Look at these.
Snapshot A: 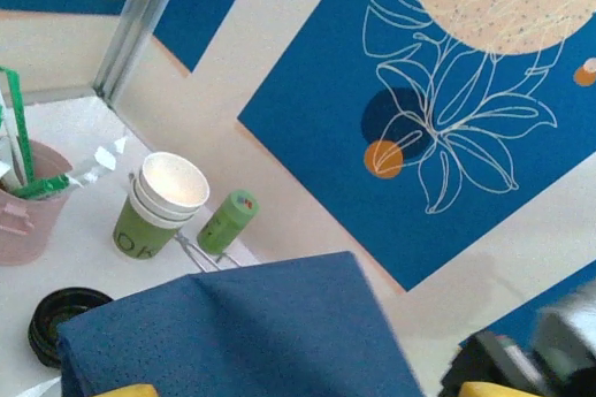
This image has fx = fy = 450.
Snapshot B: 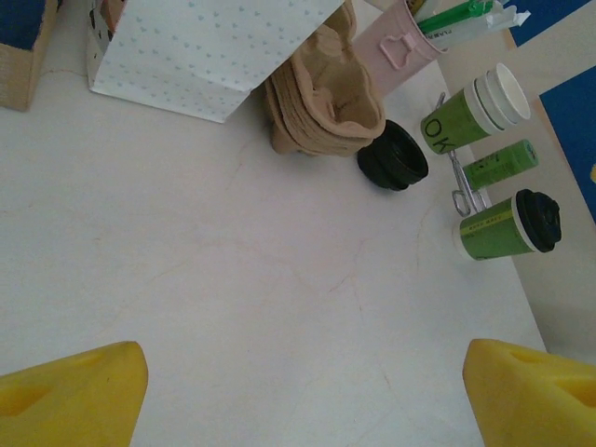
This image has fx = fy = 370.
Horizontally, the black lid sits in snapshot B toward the right.
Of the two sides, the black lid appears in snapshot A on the left.
